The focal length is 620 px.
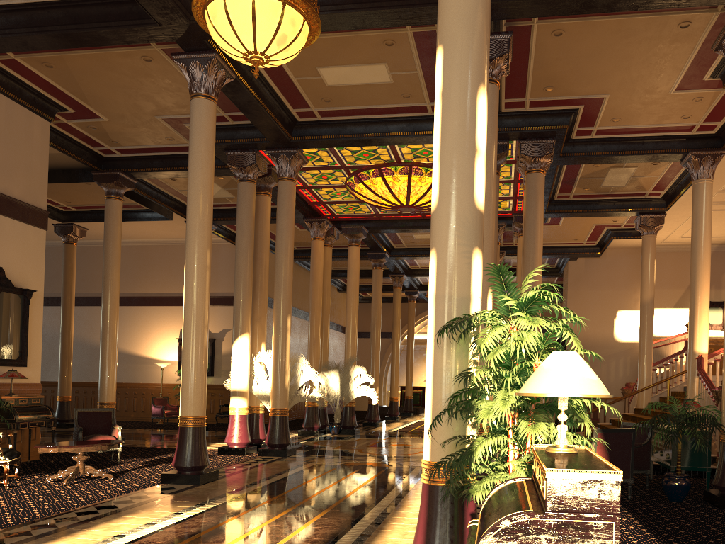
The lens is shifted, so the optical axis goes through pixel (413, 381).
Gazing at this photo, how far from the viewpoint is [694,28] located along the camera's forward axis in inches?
321

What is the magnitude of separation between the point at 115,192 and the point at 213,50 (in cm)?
629

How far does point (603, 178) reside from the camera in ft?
46.1

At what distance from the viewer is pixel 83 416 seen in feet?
34.6

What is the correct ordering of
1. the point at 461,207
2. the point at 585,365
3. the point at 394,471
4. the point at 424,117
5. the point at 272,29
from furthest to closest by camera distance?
the point at 424,117 → the point at 394,471 → the point at 272,29 → the point at 461,207 → the point at 585,365

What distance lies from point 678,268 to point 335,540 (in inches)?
743

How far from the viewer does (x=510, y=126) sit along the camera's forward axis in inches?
426

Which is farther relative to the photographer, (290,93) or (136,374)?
(136,374)

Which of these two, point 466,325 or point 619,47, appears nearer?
point 466,325

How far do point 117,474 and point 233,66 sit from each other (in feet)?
20.4

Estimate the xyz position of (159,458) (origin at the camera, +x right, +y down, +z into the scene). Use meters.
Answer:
(-4.55, 1.40, 11.19)

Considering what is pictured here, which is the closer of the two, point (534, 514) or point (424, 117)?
point (534, 514)

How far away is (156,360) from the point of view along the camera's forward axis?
69.8 feet

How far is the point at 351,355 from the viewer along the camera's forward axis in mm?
17450

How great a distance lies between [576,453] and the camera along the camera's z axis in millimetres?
2660

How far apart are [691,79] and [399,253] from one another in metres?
12.9

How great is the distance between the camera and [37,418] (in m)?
9.99

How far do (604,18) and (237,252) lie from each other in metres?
7.47

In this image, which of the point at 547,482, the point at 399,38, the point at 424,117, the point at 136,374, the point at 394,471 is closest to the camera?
the point at 547,482

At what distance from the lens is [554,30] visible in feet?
27.1

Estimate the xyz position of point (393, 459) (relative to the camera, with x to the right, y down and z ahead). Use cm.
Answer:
(-32, 147, 1169)

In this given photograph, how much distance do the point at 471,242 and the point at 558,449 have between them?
1735 millimetres

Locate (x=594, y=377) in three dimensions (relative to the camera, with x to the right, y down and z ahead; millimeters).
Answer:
(778, -16, 2612)
